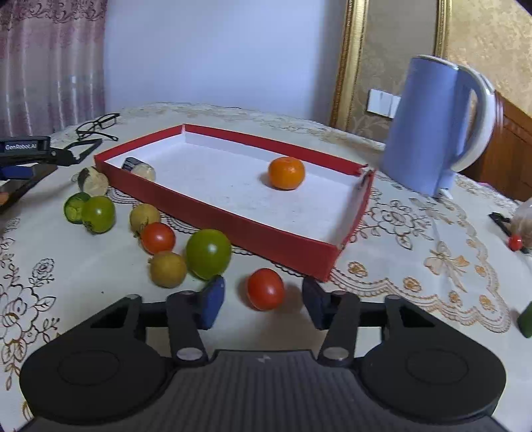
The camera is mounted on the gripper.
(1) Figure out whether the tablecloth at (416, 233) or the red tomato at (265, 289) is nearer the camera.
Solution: red tomato
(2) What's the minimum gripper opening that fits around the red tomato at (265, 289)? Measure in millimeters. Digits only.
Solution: 25
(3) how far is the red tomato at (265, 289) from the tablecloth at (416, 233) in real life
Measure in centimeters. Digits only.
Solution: 20
